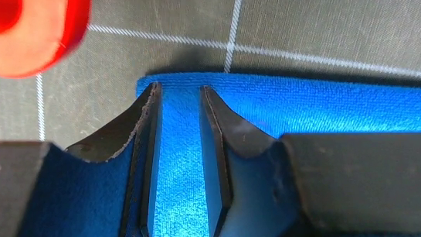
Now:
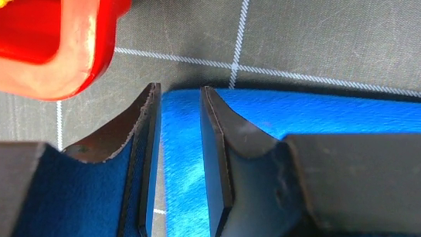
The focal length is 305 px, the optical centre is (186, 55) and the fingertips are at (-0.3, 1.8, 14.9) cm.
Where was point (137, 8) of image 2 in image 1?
out of view
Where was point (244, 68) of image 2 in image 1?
[241, 48]
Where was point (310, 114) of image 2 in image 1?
[310, 102]
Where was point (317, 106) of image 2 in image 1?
[318, 94]
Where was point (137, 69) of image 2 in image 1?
[124, 50]
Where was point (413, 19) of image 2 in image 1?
out of view
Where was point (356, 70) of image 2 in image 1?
[362, 50]
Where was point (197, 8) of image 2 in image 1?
out of view
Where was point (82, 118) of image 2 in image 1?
[65, 105]
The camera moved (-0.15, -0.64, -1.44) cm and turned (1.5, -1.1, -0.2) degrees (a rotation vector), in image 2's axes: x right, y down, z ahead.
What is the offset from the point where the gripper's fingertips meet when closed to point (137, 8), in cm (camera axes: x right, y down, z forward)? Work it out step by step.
Match in image 1: out of view, so can't triangulate
Depth by eye ≈ 16.5 cm
Right of the camera = (x − centre x) × depth ÷ focal length = (137 − 186) × 16.5 ÷ 305 = -2.7 cm
Down from the camera = (y − centre y) × depth ÷ focal length = (8 − 55) × 16.5 ÷ 305 = -2.5 cm
Offset = (right, down, depth) − fingertips = (-2.7, -2.5, 16.5) − (-0.3, 1.8, 14.9) = (-2.4, -4.3, 1.6) cm
Would closing now pinch that exact spot? no
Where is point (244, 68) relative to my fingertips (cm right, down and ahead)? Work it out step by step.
Match in image 1: (241, 48)
Lens distortion: small
With the camera's turn undone = (241, 48) rotated by (-1.5, 1.1, 0.2) degrees = (247, 56)
Shift in y = 56 − 68 = -12 px
Pixels from centre = 56 − 55 = 1 px
Depth = (focal length × move down − pixels from centre × move ahead) ÷ shift = (305 × (-0.64) − 1 × (-1.44)) ÷ (-12) = (-195.2 − (-1.44)) ÷ (-12) = -193.76 ÷ (-12) = 16.1 cm
Right of the camera = (x − centre x) × depth ÷ focal length = (244 − 186) × 16.1 ÷ 305 = 3.1 cm
Down from the camera = (y − centre y) × depth ÷ focal length = (68 − 55) × 16.1 ÷ 305 = 0.7 cm
Offset = (right, down, depth) − fingertips = (3.1, 0.7, 16.1) − (-0.3, 1.8, 14.9) = (3.4, -1.1, 1.2) cm
Would closing now pinch that exact spot? no
